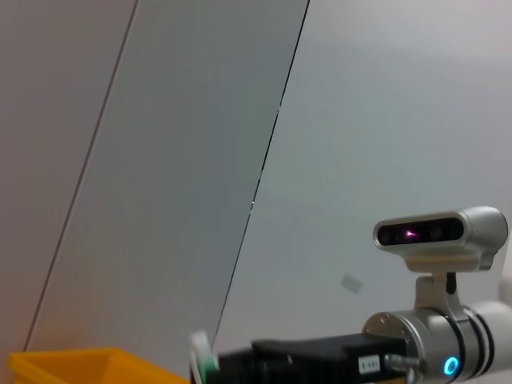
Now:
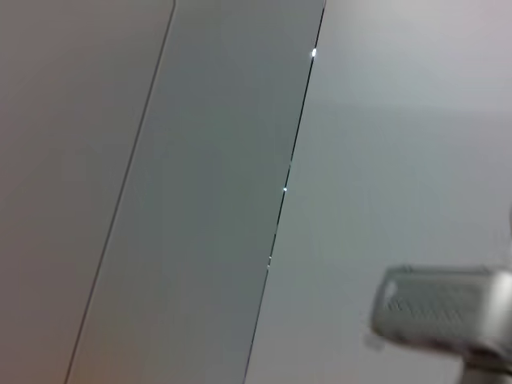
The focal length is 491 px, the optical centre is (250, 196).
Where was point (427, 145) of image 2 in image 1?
[420, 95]
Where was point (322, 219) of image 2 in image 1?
[308, 166]
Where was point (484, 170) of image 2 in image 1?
[476, 124]
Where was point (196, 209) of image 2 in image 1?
[178, 147]
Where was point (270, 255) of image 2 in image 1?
[253, 201]
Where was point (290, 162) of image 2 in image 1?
[279, 108]
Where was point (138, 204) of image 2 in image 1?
[117, 137]
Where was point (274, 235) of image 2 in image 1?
[258, 180]
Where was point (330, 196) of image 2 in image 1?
[317, 143]
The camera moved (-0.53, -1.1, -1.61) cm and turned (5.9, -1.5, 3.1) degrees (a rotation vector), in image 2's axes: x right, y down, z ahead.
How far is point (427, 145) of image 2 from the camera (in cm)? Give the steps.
In image 1: (420, 95)
Lens distortion: small
Without the rotation = (420, 95) rotated by (-5.9, 1.5, -3.1) degrees = (427, 137)
Parallax in y = 137 − 145 = -8 px, too small to triangulate
Depth ≈ 80.9 cm
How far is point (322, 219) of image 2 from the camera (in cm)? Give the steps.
In image 1: (308, 166)
Lens distortion: small
Without the rotation = (308, 166) rotated by (-5.9, 1.5, -3.1) degrees = (321, 213)
Parallax in y = 213 − 219 = -6 px, too small to triangulate
Depth ≈ 84.3 cm
